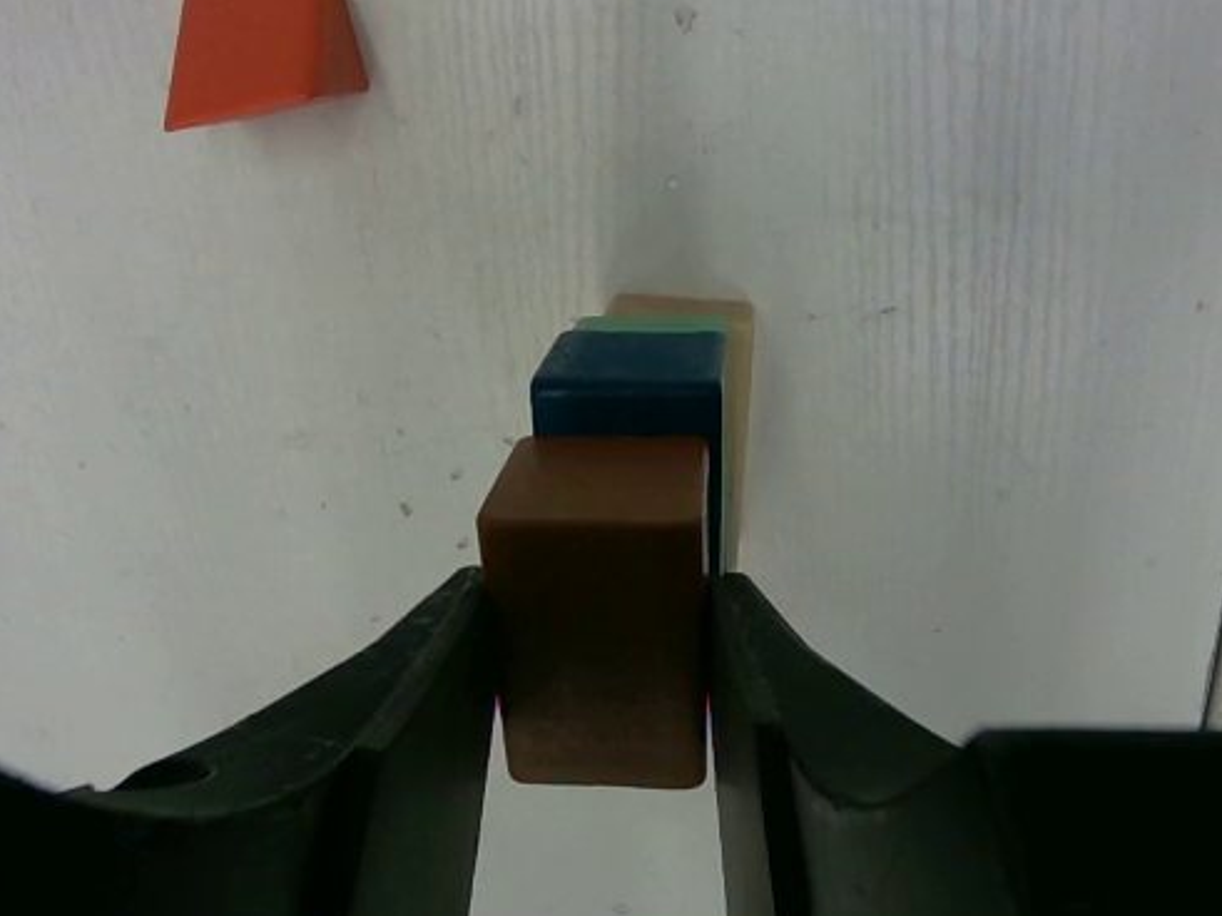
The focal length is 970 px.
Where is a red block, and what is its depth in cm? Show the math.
Location: (265, 38)
Edge pixels: (176, 51), (350, 11)
Apparent size = √((350 - 176)² + (51 - 11)²) = 179 px
Actual size ≈ 3.2 cm
Depth = focal length × actual size / apparent size = 970 × 3.2 / 179 = 17.3 cm
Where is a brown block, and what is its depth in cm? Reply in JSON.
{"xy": [601, 586], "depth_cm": 12.8}
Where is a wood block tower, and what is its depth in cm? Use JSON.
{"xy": [633, 397], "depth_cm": 14.7}
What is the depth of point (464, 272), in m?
0.203
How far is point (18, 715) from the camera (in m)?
0.266
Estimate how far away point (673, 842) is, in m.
0.260
